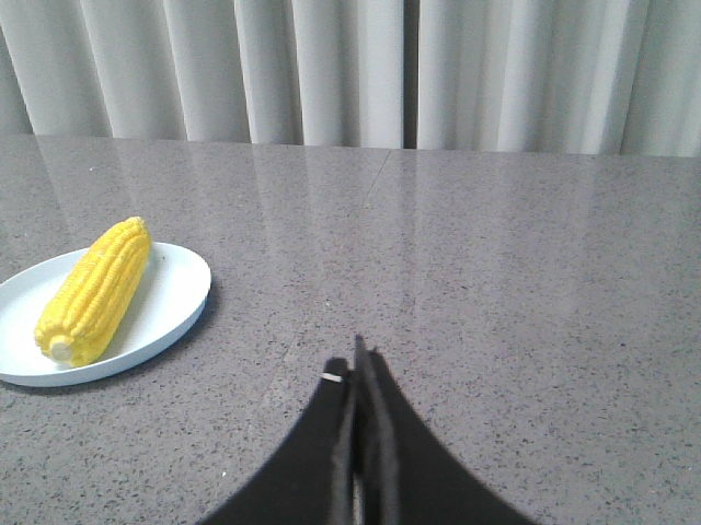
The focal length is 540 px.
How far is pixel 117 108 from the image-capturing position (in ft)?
2.864

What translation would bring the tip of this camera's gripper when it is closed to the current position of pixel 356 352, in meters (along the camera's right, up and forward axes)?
(0.004, -0.043, 0.277)

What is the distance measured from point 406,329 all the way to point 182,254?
0.729 feet

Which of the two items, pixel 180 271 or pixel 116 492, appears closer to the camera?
pixel 116 492

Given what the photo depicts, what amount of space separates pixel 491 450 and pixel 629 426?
8.7cm

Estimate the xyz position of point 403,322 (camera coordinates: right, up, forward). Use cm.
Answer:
(4.4, -5.7, 42.5)

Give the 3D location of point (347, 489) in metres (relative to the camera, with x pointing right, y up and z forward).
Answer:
(0.000, -0.031, 0.069)

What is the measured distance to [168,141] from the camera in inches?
34.18

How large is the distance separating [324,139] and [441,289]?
0.434 metres

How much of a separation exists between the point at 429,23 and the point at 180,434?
59.5 cm

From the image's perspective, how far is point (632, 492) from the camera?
0.287m

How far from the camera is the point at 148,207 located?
25.29 inches

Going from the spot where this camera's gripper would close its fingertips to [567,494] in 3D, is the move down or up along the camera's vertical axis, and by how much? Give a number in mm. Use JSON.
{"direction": "down", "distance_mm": 98}

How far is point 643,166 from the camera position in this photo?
68.3 centimetres

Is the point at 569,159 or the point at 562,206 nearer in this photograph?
the point at 562,206

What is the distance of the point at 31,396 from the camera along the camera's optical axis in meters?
0.371

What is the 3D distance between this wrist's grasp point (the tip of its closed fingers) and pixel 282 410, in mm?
247

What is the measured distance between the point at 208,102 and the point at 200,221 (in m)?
0.315

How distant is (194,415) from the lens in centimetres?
34.9

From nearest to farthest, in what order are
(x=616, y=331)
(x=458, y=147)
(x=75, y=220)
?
(x=616, y=331)
(x=75, y=220)
(x=458, y=147)

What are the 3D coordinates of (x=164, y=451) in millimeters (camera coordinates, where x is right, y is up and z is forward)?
(-109, -121, 325)

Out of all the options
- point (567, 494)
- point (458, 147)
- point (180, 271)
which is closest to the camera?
point (567, 494)

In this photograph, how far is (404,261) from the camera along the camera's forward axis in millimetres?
506

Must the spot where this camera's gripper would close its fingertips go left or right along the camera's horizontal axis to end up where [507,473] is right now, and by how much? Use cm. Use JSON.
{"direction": "right", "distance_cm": 8.6}

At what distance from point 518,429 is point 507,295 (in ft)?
0.475

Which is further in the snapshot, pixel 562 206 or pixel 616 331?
pixel 562 206

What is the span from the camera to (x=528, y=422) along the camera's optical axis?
331 millimetres
